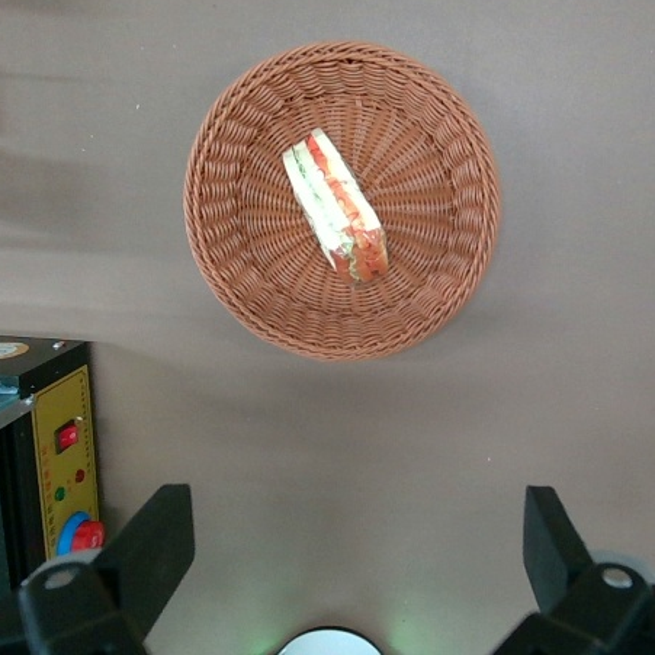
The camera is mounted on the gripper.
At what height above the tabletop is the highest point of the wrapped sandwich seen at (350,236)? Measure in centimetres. Its top is 13.0 cm up.
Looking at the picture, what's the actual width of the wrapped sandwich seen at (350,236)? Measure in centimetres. 5.0 cm or so.
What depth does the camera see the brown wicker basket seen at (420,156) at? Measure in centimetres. It's 55.5 cm away.
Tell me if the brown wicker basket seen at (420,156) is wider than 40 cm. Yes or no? no
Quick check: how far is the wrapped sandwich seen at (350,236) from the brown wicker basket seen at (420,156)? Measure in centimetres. It comes to 14.8 cm.
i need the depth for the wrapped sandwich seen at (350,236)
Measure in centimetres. Roughly 45.5 cm from the viewpoint.
